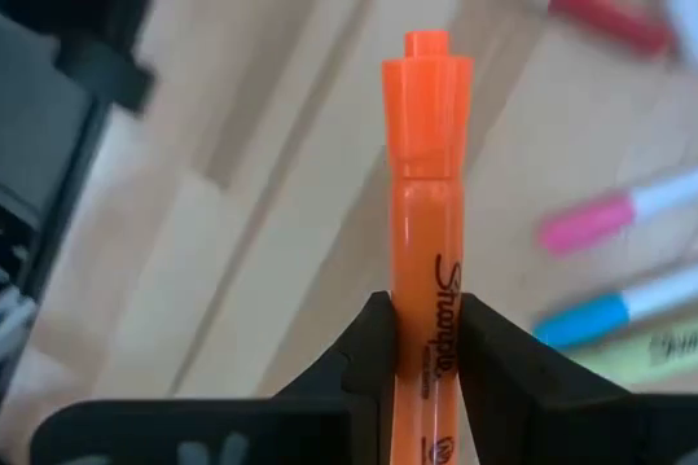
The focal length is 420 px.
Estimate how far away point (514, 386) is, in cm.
6.4
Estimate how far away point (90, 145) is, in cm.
21.9
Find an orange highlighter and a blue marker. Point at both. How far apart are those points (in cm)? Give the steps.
Orange highlighter: pixel (426, 78), depth ≈ 7.7 cm
Blue marker: pixel (584, 323), depth ≈ 16.8 cm
Difference across the image ≈ 9.7 cm
Depth difference = 16.8 − 7.7 = 9.1 cm
Distance = √(difference across the image² + depth difference²) = √(9.7² + 9.1²) = 13.3 cm
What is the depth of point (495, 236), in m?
0.181
